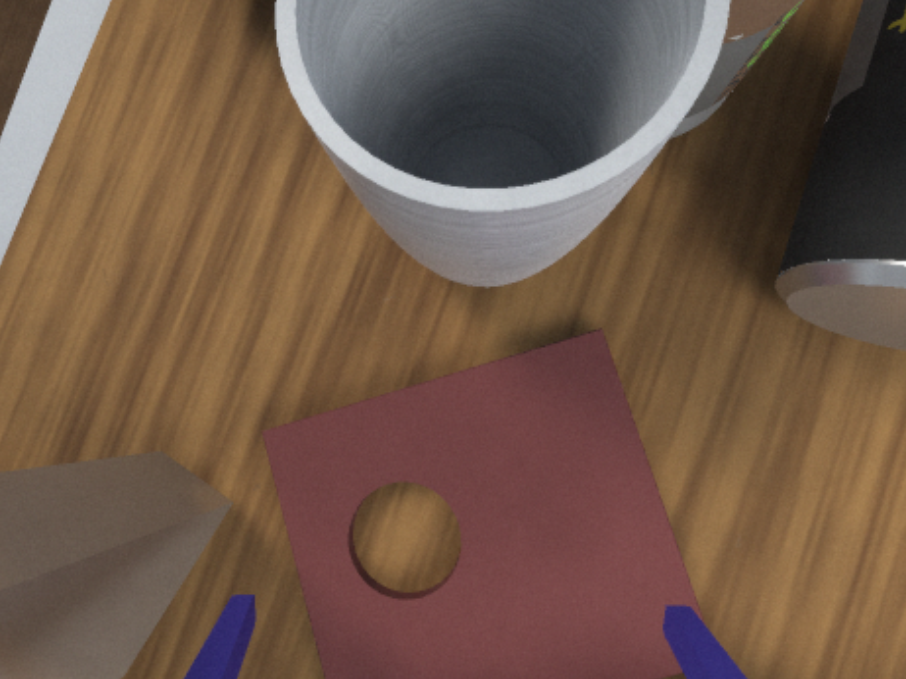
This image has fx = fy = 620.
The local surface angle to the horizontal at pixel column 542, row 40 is 85 degrees.
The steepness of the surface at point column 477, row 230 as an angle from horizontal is 89 degrees.
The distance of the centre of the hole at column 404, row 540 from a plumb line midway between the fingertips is 2.1 cm.
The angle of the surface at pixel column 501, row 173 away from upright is 90 degrees.
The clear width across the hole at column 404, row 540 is 3.7 cm.
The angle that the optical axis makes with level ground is 83 degrees.
